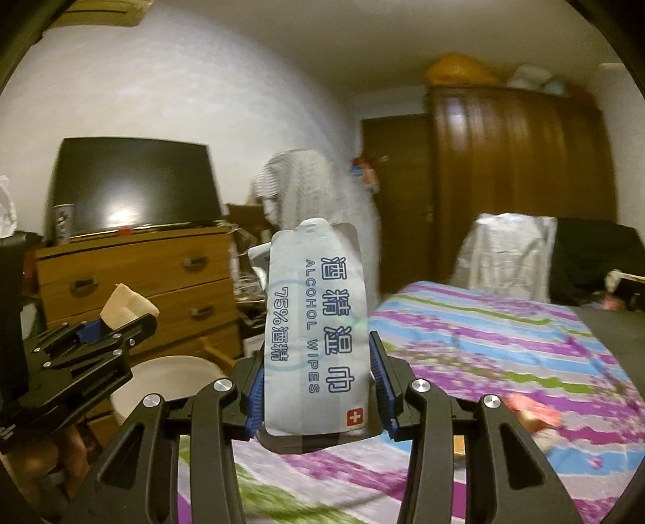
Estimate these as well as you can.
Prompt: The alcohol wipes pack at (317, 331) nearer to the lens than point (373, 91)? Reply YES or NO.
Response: YES

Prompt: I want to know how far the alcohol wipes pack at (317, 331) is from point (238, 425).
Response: 4.8 centimetres

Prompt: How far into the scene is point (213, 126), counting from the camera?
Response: 112.3 centimetres

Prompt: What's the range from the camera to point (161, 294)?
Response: 69.9 centimetres

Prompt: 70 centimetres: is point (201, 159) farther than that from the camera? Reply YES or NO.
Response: YES

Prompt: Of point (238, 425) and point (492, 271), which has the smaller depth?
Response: point (238, 425)

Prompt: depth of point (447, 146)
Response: 166.5 centimetres

